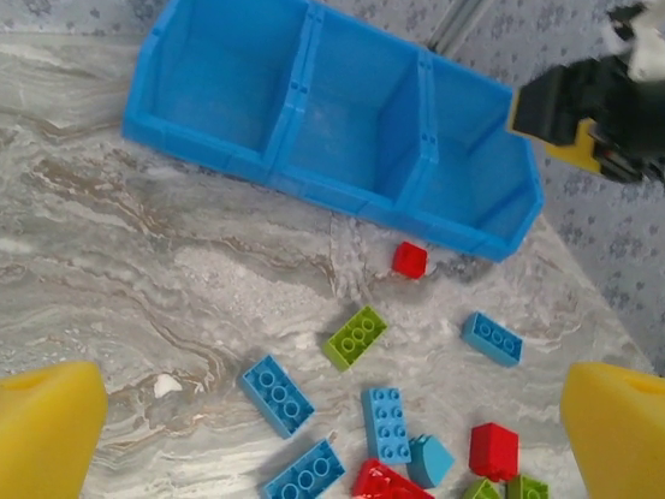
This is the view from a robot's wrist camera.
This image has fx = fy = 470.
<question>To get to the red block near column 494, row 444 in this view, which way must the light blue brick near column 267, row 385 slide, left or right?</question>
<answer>Right</answer>
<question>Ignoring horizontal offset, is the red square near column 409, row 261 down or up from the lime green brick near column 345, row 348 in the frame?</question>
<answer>Up</answer>
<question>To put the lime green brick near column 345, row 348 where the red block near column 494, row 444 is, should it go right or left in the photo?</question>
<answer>Right</answer>
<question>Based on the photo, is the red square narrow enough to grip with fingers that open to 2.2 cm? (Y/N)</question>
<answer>N</answer>
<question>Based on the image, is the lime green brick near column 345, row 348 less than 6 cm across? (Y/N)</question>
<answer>Y</answer>
